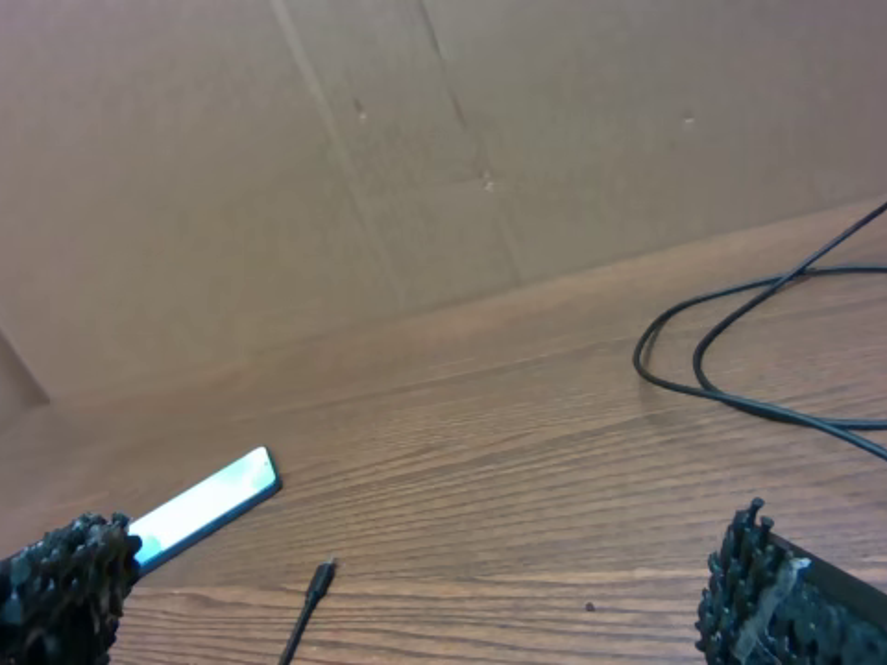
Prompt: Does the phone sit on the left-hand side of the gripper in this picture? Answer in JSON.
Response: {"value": true}

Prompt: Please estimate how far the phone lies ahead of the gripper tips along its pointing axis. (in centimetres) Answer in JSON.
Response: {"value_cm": 31.0}

